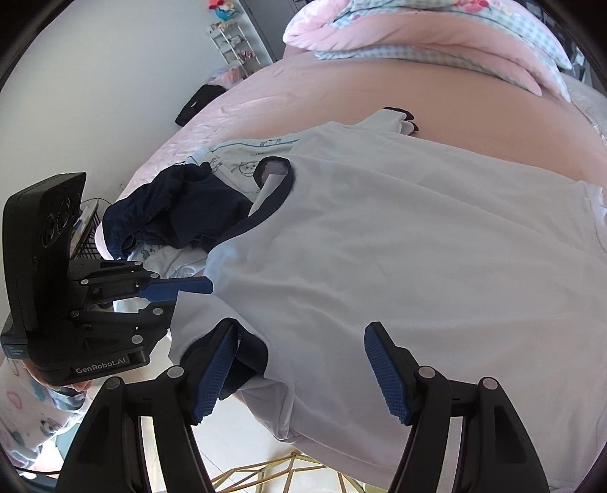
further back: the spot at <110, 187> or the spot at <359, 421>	The spot at <110, 187>.
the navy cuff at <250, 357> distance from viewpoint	11.4 cm.
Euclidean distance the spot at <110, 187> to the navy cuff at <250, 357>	214.4 cm.
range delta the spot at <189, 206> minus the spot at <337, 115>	-10.7 cm.
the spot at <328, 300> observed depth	16.8 cm.
